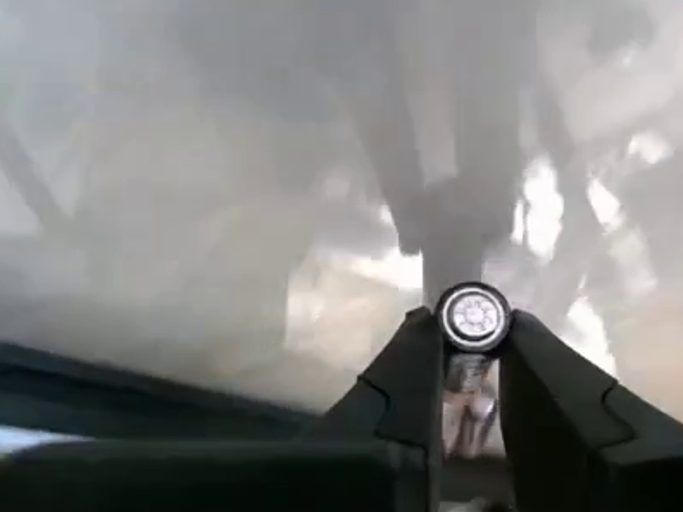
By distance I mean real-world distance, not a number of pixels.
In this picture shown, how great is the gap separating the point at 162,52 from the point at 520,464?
0.07 metres

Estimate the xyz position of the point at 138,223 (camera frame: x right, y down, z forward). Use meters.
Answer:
(-0.035, -0.006, 0.103)

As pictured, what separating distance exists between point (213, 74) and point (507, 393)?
6.3 cm

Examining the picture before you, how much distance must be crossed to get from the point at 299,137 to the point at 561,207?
0.163 ft

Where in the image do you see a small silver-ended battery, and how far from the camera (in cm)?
[475,316], 9.5 cm

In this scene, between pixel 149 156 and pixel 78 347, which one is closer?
pixel 149 156

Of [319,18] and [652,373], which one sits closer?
[319,18]

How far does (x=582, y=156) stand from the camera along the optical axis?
0.09 m

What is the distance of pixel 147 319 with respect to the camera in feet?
0.43

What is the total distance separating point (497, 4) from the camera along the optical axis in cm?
6.6

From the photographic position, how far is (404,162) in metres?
0.09

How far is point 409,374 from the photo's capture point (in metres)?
0.08

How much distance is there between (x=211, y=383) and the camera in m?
0.16

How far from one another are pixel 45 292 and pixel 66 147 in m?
0.05

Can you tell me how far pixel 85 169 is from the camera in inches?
3.58

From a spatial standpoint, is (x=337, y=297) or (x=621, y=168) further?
(x=337, y=297)

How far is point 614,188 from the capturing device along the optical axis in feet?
0.31

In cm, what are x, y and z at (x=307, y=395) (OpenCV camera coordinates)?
(-1.0, 4.3, 17.4)
